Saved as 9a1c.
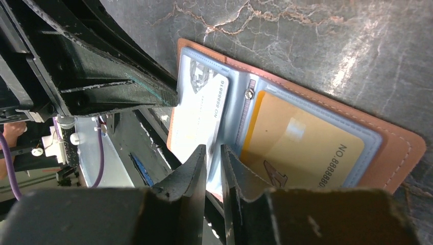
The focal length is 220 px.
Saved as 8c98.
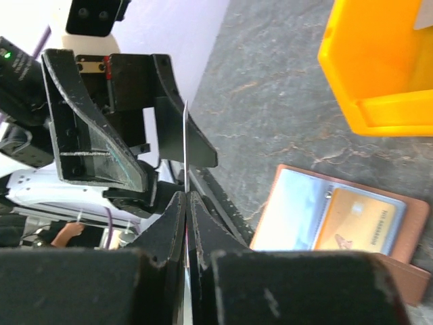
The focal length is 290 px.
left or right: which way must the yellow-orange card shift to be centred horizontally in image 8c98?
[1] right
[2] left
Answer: [2]
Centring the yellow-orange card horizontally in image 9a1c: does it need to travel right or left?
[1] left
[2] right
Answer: [1]
